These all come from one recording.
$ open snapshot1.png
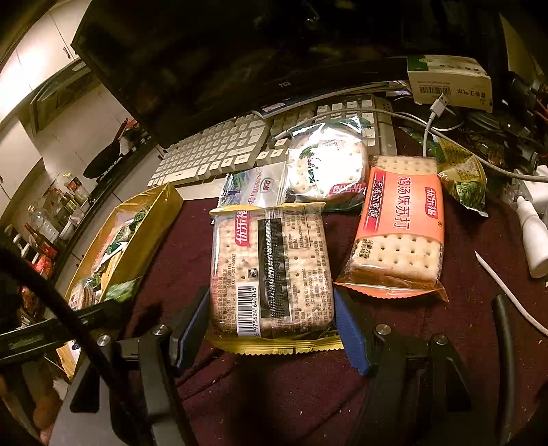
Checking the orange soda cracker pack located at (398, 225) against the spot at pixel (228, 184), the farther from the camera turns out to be the spot at pixel (228, 184).
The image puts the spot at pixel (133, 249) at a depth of 21.0 cm.
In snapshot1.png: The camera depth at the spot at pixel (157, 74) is 26.0 cm.
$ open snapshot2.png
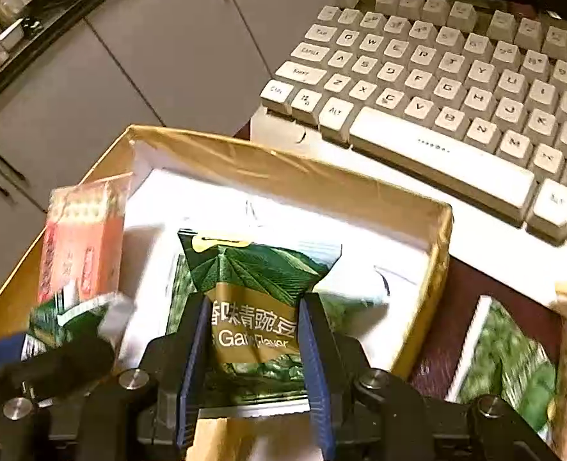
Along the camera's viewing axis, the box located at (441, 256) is 14.2 cm out.
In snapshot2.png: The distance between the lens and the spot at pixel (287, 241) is 11.4 cm.
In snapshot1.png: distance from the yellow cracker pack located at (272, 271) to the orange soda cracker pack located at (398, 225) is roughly 7.6 cm
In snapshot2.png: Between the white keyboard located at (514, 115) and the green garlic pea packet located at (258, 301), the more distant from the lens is the white keyboard.
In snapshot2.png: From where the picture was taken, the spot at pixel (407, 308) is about 16.9 cm away.
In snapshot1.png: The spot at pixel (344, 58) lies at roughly 18.8 cm from the camera.
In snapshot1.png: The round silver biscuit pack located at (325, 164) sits 15.8 cm from the camera.
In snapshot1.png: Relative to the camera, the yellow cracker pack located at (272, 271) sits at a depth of 10.7 cm.
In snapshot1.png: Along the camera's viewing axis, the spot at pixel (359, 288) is 10.5 cm out.
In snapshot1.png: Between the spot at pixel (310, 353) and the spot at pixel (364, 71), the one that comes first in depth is the spot at pixel (310, 353).
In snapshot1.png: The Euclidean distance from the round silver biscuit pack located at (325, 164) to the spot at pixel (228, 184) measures 11.9 cm.
